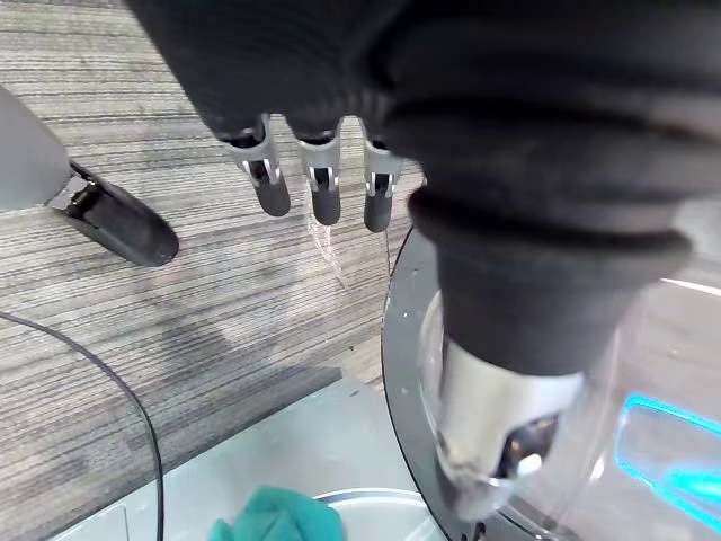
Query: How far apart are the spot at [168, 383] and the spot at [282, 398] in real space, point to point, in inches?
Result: 7in
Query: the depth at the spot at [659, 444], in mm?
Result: 199mm
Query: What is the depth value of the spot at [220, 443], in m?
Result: 0.52m
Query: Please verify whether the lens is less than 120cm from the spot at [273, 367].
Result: yes
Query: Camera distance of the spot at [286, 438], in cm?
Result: 50cm
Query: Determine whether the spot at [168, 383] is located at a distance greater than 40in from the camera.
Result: no
